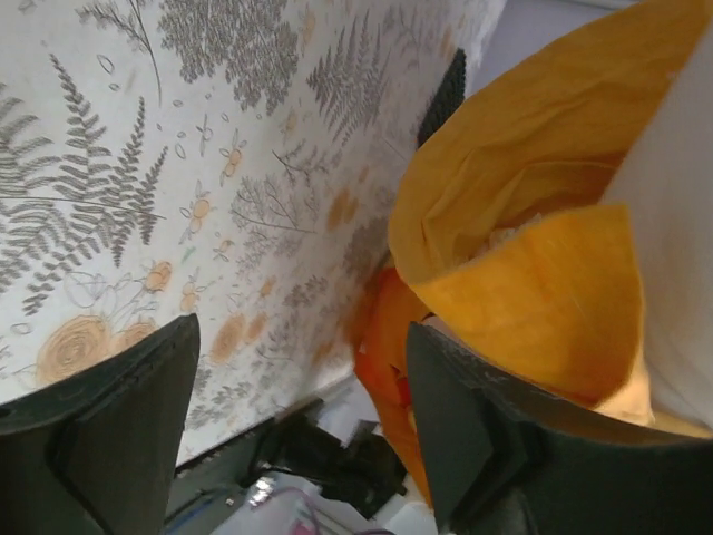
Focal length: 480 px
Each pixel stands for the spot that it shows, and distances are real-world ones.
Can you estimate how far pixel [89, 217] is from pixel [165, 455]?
125 millimeters
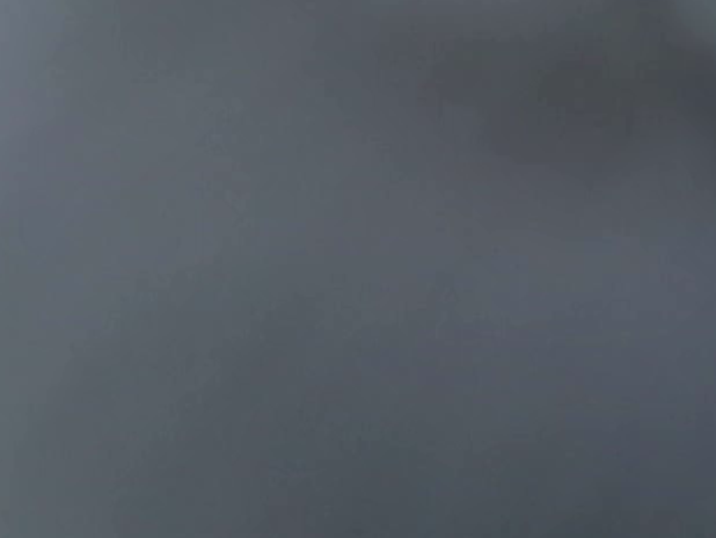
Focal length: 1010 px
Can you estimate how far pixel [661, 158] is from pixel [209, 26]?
79 millimeters
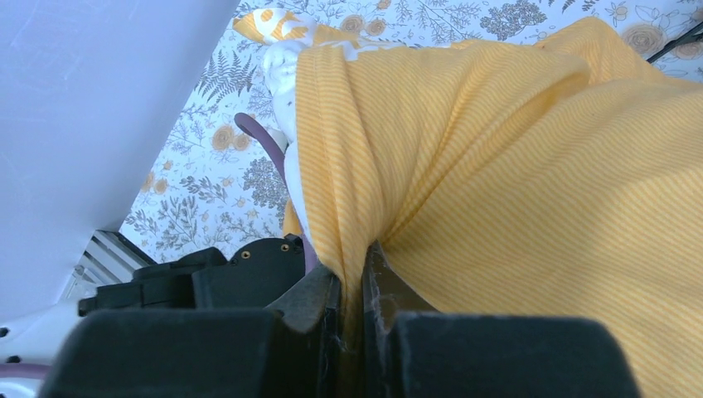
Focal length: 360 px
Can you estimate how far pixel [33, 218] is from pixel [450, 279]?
672 millimeters
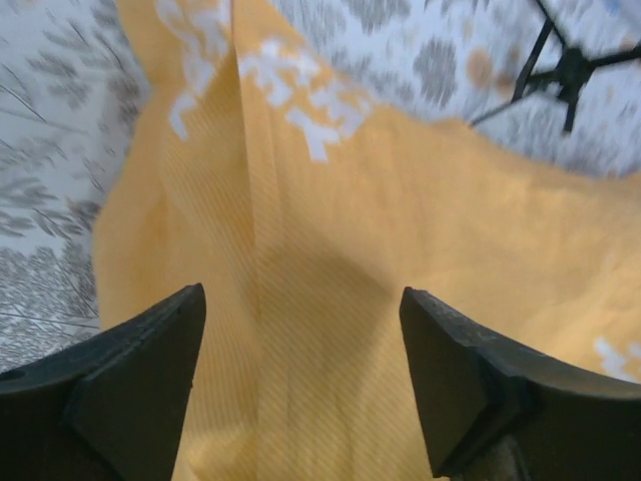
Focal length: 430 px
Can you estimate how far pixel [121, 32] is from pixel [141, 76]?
28 millimeters
